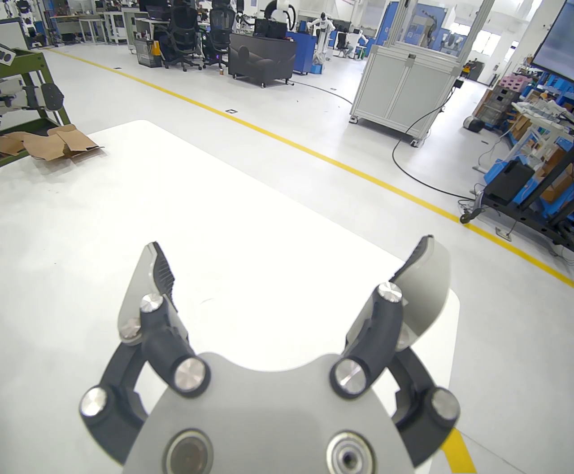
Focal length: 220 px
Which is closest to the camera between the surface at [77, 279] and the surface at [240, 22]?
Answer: The surface at [77, 279].
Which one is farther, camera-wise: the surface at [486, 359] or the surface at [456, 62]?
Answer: The surface at [456, 62].
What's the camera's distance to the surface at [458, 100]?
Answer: 4.55m.
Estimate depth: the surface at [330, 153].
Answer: 2.08m.
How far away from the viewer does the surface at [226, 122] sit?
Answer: 2.24m.
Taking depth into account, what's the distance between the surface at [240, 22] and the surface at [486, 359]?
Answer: 4.72m.
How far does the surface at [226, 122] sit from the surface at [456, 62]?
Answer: 2.40m.
